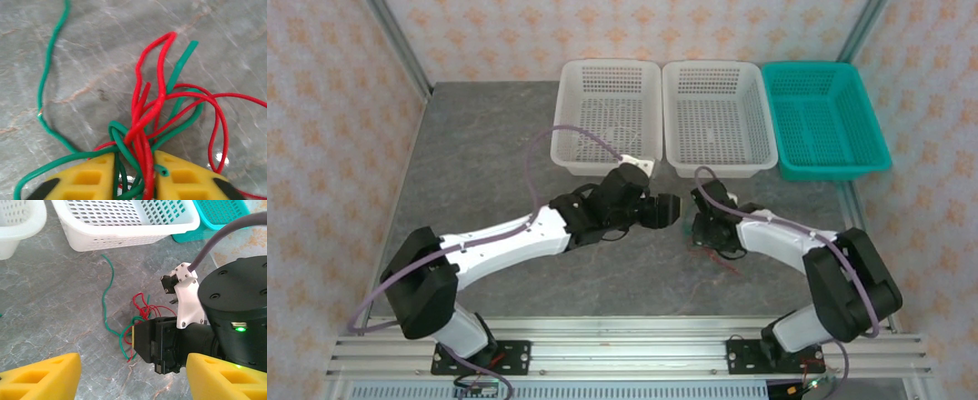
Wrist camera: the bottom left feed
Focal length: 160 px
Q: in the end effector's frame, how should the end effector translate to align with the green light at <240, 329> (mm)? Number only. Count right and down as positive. (63, -15)
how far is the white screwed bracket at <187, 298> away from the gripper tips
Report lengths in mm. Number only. 129
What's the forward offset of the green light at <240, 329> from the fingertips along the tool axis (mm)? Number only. 11
